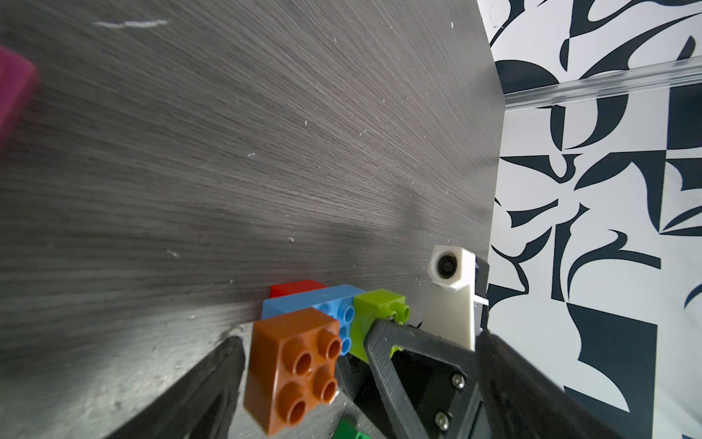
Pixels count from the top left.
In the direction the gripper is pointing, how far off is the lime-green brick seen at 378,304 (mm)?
39

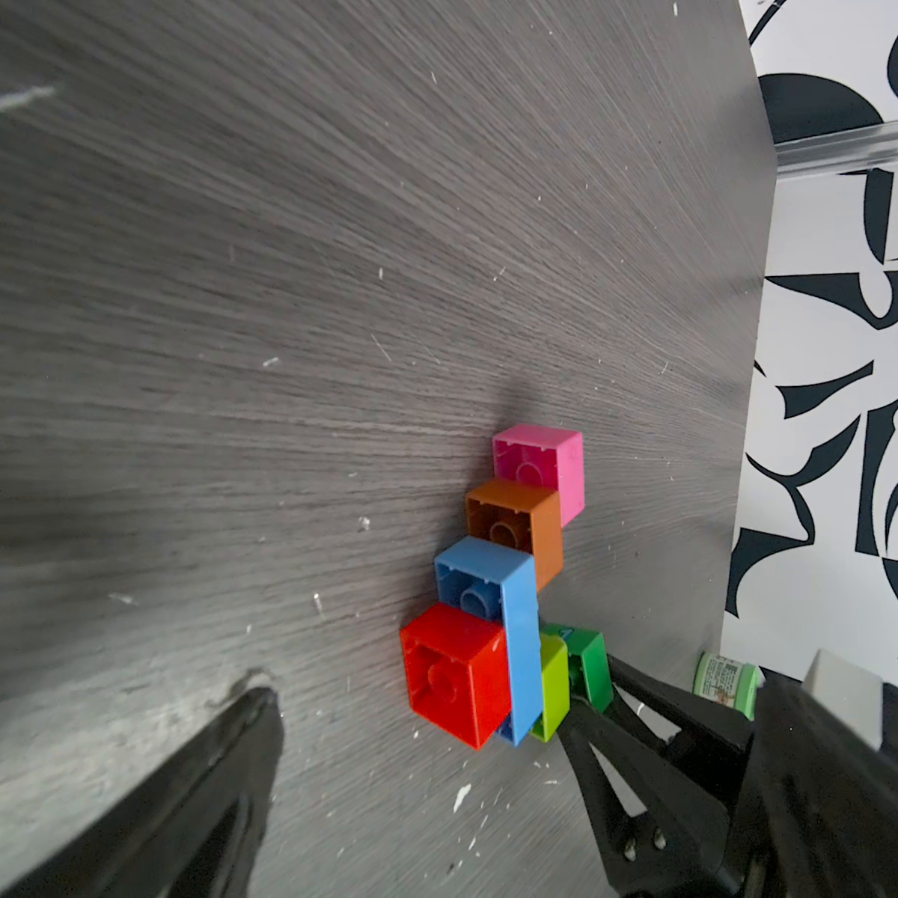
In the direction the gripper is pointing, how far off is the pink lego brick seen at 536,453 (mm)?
103

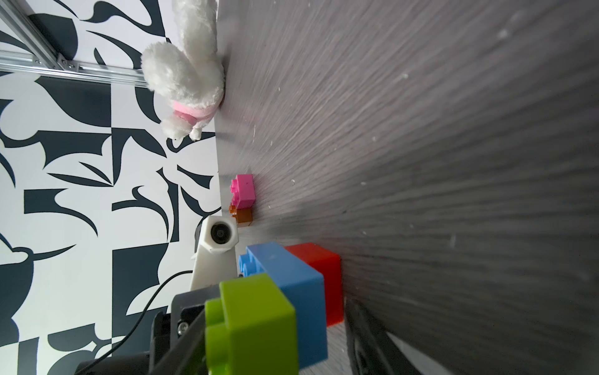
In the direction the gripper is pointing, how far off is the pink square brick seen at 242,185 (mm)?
163

